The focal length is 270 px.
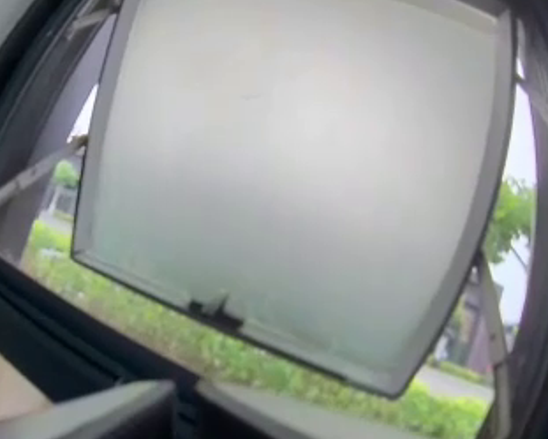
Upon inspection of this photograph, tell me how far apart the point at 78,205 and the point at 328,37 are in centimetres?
63.7

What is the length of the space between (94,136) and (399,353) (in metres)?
0.797

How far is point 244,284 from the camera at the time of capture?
522mm

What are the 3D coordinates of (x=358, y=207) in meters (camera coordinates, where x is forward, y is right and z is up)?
(0.499, 0.152, 0.023)

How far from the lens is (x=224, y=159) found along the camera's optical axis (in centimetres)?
51.4

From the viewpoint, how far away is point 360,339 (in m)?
0.506

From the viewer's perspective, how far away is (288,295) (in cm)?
51.5

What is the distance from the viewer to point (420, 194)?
19.23 inches

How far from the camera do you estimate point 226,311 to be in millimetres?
503

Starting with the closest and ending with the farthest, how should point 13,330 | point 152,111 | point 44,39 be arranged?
point 13,330, point 44,39, point 152,111

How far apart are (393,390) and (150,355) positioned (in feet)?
1.570

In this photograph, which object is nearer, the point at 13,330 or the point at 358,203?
the point at 13,330

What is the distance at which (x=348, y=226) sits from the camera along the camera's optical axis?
19.78 inches

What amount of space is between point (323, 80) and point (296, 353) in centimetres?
50.7

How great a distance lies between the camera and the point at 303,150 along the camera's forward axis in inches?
19.72

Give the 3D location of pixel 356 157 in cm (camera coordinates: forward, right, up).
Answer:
(49.4, 14.9, 10.9)

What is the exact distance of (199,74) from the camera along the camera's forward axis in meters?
0.507

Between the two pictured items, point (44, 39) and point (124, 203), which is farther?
point (124, 203)

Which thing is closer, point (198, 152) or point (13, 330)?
point (13, 330)

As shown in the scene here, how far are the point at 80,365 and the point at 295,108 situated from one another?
517 mm

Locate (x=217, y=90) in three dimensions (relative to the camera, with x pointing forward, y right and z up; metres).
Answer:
(0.507, -0.099, 0.259)

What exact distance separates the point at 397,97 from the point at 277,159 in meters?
0.247

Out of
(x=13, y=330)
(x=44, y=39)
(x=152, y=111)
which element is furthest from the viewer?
(x=152, y=111)
